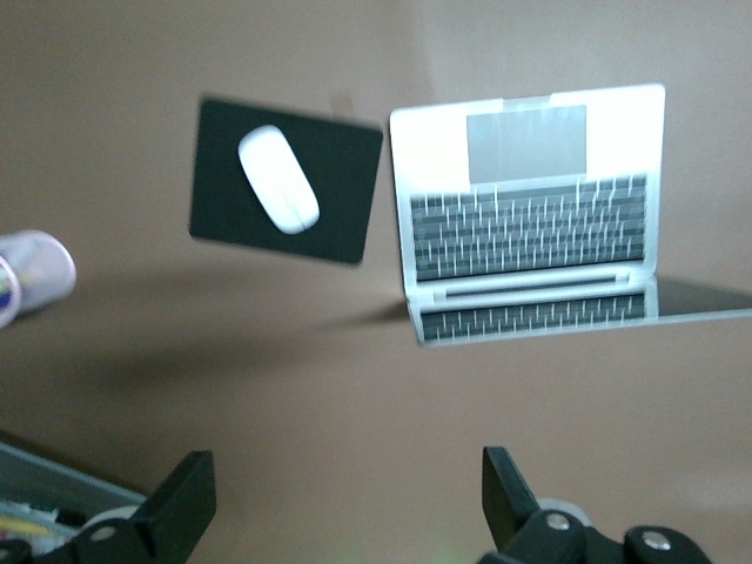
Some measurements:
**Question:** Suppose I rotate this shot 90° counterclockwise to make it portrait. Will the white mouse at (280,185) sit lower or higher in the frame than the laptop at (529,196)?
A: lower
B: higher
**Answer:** A: lower

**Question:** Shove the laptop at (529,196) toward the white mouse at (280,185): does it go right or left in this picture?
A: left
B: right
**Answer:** A: left

